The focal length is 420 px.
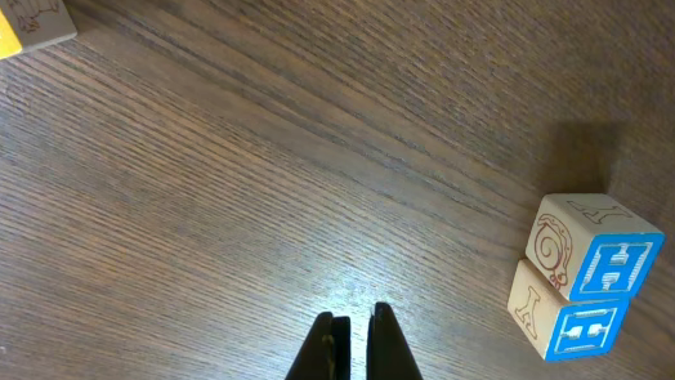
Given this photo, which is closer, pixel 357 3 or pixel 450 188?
pixel 357 3

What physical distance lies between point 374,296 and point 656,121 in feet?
0.434

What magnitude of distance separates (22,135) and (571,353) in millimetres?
214

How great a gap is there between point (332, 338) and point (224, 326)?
107 millimetres

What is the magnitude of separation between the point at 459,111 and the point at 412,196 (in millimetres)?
36

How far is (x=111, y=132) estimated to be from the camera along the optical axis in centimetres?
13.2

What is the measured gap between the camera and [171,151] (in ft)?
0.452

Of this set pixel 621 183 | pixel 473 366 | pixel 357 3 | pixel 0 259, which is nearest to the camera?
pixel 357 3

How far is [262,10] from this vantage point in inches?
4.84

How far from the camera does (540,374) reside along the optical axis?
220 millimetres

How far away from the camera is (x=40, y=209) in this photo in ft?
0.460

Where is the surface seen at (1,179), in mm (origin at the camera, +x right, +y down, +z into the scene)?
(-107, -3, 134)

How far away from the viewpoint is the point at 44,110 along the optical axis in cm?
12.7

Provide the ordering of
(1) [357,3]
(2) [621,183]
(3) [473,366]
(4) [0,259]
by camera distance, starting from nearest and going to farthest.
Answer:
1. (1) [357,3]
2. (4) [0,259]
3. (2) [621,183]
4. (3) [473,366]

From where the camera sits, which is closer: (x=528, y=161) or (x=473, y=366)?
(x=528, y=161)

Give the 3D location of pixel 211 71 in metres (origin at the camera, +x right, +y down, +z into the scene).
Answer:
(-0.039, -0.036, 0.128)

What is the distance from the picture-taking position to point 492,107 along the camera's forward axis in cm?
14.7

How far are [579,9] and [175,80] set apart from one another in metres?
0.133

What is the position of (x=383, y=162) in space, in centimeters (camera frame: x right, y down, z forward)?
(1.7, -1.0, 15.1)

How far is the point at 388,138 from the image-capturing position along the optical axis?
0.481 ft

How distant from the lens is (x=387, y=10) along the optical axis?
5.04 inches

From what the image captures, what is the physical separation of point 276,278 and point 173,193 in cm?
5.2
